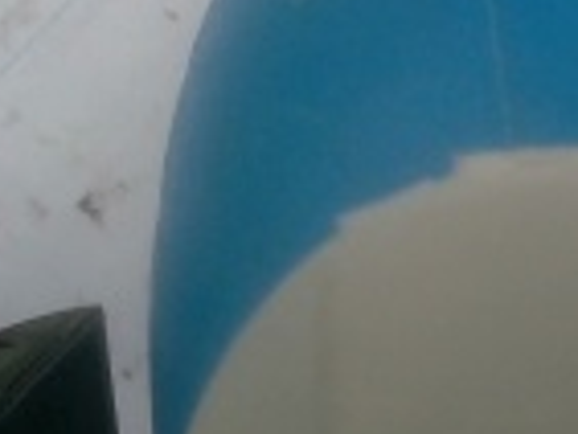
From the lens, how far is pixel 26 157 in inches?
9.25

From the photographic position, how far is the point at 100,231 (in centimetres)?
23.1

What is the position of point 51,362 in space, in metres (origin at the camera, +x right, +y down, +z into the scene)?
(-0.023, 0.015, 0.092)

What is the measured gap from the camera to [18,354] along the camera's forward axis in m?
0.09

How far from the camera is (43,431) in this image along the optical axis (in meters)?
0.09

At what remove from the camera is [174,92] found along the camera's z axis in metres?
0.23

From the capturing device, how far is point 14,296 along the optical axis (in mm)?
234

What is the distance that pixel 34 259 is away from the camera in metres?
0.23

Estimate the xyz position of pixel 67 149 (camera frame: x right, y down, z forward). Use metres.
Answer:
(-0.054, -0.016, 0.233)

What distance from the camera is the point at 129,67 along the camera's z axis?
0.760ft

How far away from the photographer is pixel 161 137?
0.753 ft
